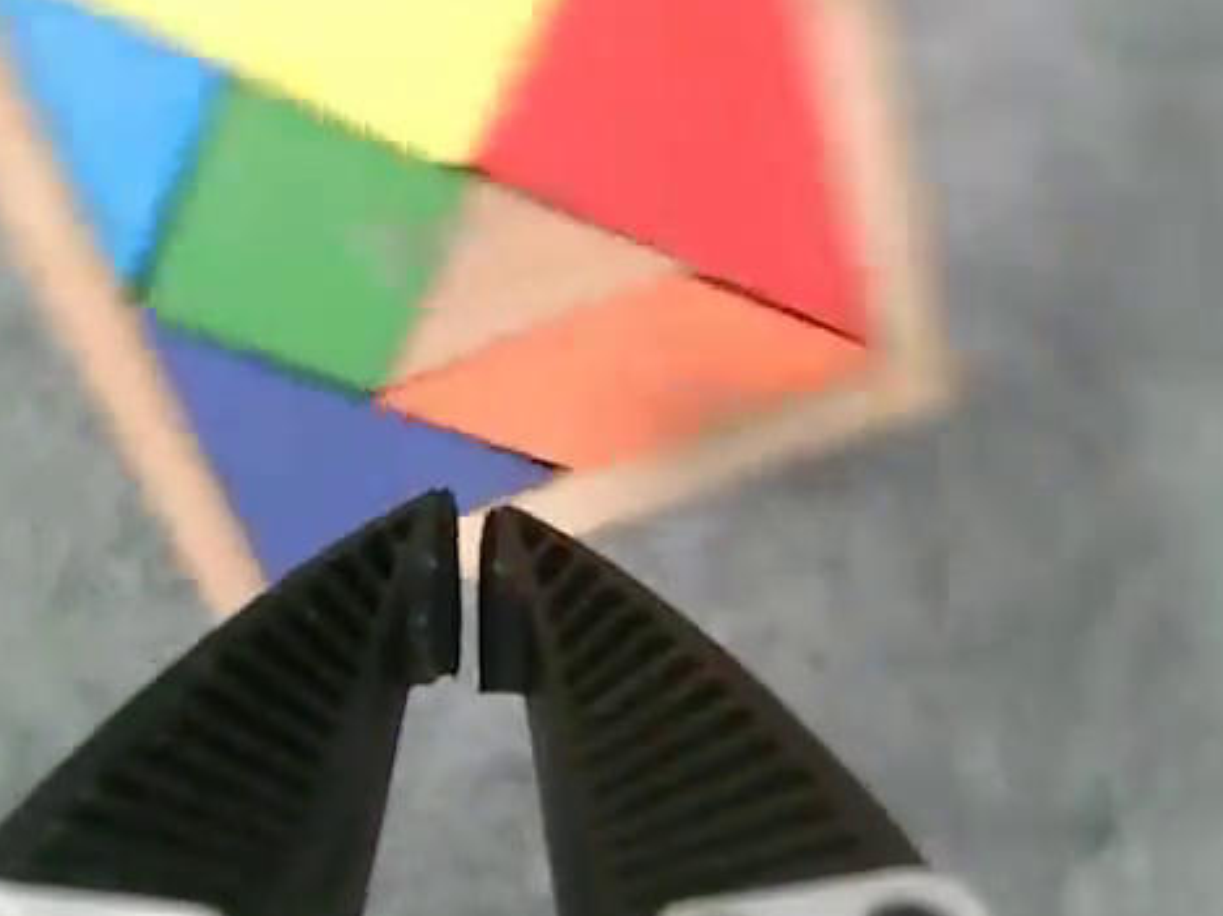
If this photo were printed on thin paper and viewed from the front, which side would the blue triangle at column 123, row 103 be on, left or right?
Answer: left
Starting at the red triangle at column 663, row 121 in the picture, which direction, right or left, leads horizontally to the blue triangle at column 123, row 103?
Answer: left
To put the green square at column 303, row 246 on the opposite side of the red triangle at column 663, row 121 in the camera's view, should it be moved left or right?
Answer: right
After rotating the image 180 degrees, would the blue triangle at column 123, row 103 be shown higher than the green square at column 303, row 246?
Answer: no
